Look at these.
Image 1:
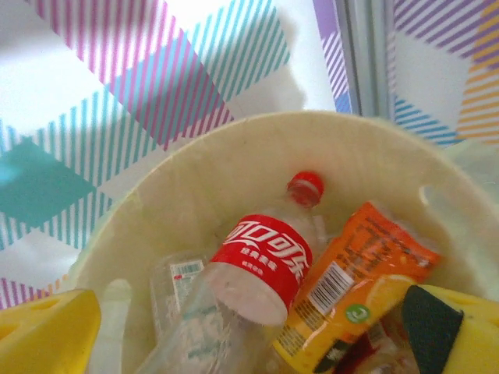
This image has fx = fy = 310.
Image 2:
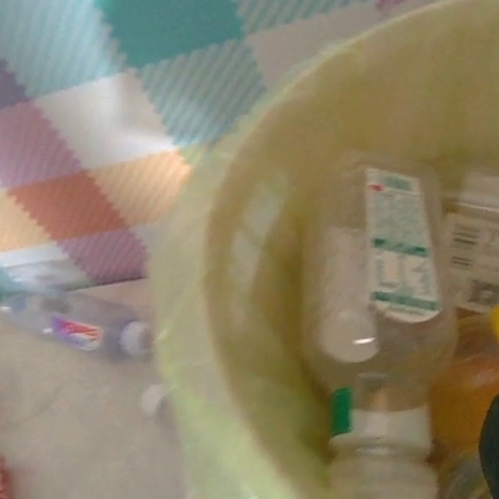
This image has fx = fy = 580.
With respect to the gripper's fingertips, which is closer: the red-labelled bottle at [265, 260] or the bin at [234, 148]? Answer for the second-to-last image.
the red-labelled bottle
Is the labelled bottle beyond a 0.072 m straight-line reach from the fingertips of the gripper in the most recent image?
yes
